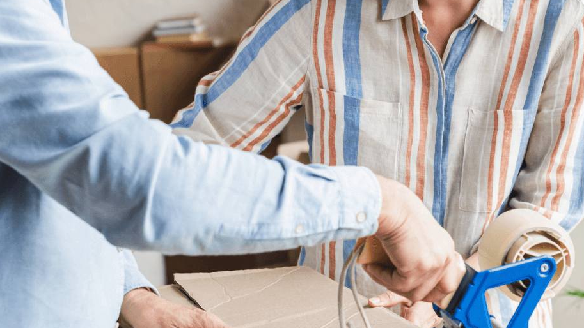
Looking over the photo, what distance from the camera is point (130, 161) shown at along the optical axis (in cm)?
62

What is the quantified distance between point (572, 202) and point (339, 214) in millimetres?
563

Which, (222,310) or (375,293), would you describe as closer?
(222,310)

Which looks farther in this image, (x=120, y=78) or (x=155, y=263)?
(x=120, y=78)

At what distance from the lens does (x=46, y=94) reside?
2.04 ft

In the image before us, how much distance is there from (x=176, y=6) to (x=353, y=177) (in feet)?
8.80

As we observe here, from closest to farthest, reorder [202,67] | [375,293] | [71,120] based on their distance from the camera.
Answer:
[71,120], [375,293], [202,67]

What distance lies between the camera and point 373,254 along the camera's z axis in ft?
2.69

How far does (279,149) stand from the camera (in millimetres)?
2653

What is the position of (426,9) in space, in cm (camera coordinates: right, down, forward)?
(18, -21, 119)

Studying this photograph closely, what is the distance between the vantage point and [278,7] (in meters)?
1.21

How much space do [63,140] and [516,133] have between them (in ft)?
2.26

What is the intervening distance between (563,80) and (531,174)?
14cm

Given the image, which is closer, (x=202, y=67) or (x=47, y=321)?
(x=47, y=321)

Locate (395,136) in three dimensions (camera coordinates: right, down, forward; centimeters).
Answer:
(14, -4, 117)

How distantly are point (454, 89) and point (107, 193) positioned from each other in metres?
0.64

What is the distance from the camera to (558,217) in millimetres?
1118

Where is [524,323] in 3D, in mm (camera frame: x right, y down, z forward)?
(205, 141, 779)

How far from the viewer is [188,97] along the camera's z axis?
3131 millimetres

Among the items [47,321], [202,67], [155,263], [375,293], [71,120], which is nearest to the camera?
[71,120]

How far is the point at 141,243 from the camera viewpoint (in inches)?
25.2

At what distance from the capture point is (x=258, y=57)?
1205 millimetres

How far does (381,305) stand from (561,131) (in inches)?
13.9
